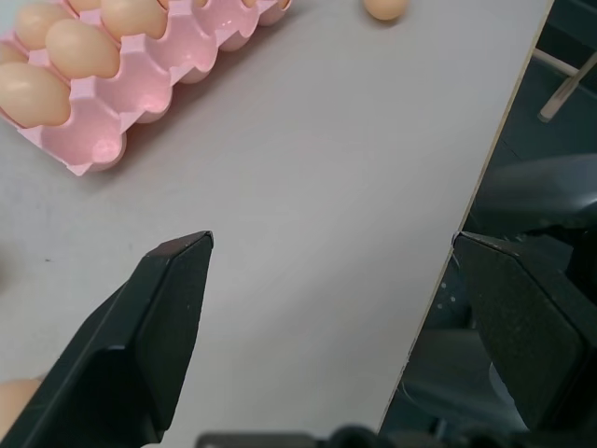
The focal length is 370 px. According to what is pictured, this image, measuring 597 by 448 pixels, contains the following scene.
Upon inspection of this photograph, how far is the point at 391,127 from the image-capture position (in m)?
0.262

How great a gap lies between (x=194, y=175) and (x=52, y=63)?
117 mm

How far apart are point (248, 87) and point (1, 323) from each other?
216 millimetres

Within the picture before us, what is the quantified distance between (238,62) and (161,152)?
9.7cm

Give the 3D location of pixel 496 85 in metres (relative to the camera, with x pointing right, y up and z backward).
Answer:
(0.152, 0.108, -0.280)

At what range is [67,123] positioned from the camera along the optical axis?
0.232 m

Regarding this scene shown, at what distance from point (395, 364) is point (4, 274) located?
0.230m

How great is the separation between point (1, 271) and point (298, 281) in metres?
0.176

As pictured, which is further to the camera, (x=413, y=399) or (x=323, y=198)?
(x=413, y=399)

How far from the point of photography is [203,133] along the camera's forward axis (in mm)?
257

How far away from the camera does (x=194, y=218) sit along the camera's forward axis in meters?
0.230

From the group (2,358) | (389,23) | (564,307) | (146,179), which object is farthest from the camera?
(389,23)

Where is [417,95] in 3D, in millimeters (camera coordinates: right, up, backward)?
(89, 98, -274)

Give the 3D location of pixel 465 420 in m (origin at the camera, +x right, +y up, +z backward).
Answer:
(0.157, -0.183, -0.341)

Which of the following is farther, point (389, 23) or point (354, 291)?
point (389, 23)

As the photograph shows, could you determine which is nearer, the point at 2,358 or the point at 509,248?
the point at 509,248

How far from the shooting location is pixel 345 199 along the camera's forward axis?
238 mm

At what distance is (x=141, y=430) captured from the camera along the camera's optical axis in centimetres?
6.6

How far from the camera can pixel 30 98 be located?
0.223 m

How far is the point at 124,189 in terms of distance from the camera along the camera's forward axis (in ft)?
0.780

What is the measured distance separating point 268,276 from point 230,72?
0.541 ft

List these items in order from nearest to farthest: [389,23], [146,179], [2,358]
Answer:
[2,358] → [146,179] → [389,23]

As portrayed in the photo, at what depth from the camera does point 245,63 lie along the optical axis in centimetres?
28.4
